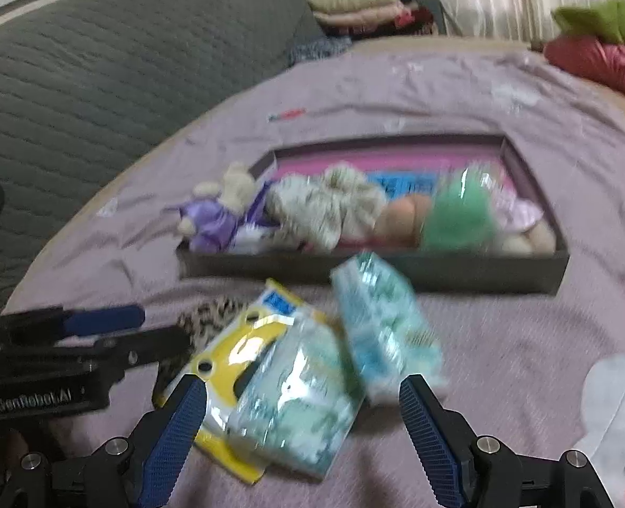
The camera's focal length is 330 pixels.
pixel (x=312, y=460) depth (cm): 12.6
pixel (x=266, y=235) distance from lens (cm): 26.8
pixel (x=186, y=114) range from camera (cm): 80.9
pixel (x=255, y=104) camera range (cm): 70.4
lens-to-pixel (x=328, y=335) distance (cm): 17.1
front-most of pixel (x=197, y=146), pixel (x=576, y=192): pixel (x=576, y=192)
